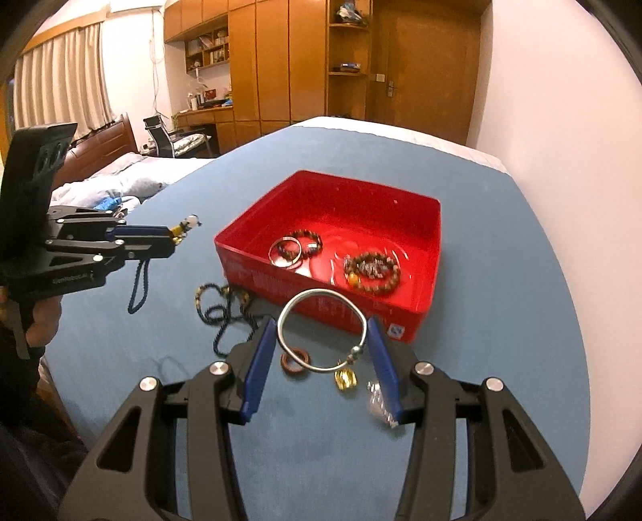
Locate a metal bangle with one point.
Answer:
[285,251]

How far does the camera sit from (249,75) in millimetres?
1859

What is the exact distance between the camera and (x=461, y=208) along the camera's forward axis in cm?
46.6

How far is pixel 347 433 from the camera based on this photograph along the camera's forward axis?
17.7cm

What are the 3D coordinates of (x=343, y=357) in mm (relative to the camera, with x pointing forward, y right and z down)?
(235, 21, 97)

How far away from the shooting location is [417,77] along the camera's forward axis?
1.81 metres

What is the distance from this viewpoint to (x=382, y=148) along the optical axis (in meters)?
0.72

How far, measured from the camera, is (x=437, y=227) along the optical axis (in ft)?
1.07

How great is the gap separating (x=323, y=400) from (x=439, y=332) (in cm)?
15.1

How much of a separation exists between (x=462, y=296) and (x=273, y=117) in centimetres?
244.3

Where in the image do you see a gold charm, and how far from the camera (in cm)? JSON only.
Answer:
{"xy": [346, 379], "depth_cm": 21.0}

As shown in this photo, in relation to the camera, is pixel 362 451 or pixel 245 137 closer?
pixel 362 451

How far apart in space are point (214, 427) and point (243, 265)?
8.89 inches

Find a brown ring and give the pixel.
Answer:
[295,361]

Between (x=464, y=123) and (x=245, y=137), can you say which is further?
(x=245, y=137)

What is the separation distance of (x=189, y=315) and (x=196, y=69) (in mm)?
3721

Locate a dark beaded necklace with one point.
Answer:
(225, 309)

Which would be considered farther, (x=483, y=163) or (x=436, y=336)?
(x=483, y=163)

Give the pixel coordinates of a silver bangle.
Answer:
(321, 297)

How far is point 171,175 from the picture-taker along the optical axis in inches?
50.67

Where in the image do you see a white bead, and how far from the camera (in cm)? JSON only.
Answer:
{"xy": [193, 221], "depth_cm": 18.0}

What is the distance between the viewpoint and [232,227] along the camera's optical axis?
0.30 metres

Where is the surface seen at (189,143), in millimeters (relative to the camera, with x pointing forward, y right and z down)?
(1983, -1325, -1180)
